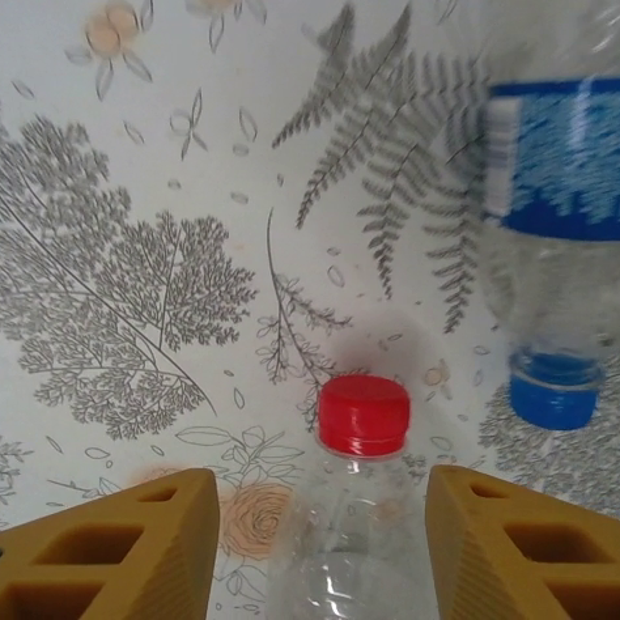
Input: Compared with the spot now at the image centre, does the blue-labelled bottle at (593, 162) slip out of the picture later or earlier when the camera turns right?
Output: Later
Input: A person stands opposite the camera, facing it. Is 'reach right from the blue-labelled bottle at (593, 162)' the right advice for getting the red-capped bottle at (357, 514)?
Output: Yes
Input: If someone said the red-capped bottle at (357, 514) is nearer the camera than the blue-labelled bottle at (593, 162), would they be wrong or right?
Output: Wrong
